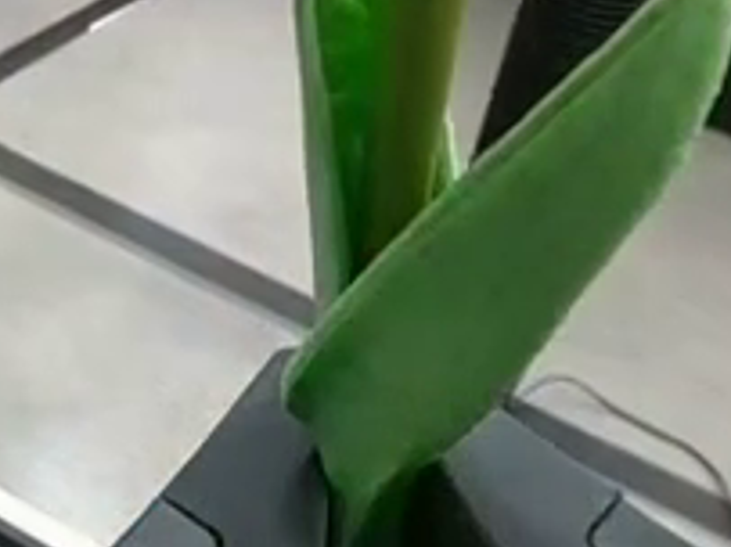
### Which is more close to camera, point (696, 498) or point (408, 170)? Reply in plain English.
That would be point (408, 170).

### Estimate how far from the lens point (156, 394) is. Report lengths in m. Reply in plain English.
About 1.71 metres from the camera.

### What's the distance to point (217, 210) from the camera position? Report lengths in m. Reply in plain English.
I'd estimate 2.07 metres.

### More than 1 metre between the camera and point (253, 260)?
Yes.

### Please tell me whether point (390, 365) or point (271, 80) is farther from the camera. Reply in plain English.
My answer is point (271, 80).

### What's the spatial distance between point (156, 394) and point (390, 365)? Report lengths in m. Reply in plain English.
Straight line: 1.66 metres.

